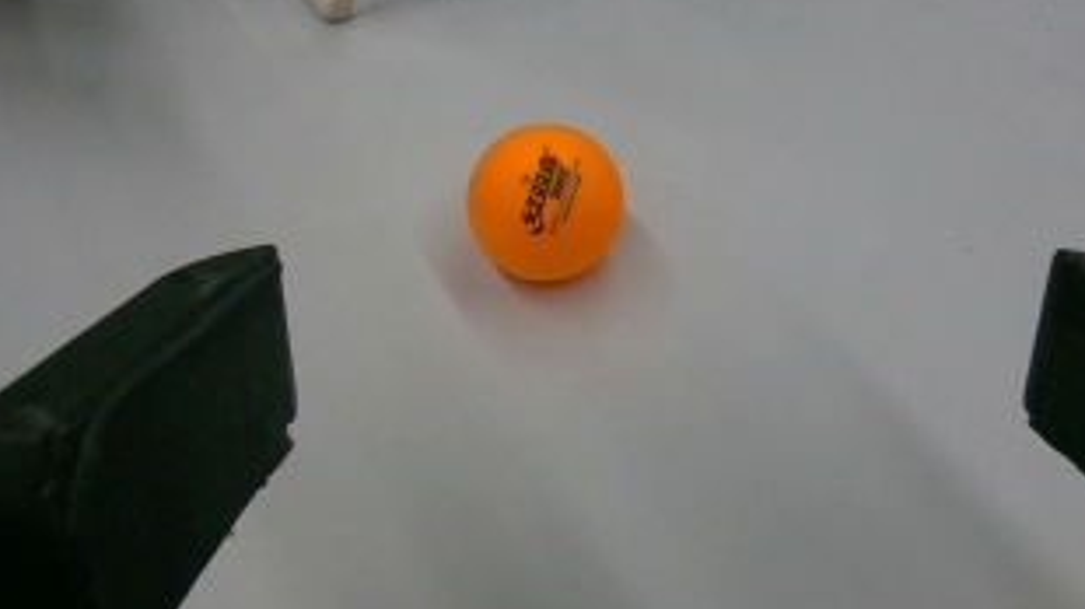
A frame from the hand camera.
Hey, how wide's the smooth orange ball, in mm? Return JSON.
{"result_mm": 38}
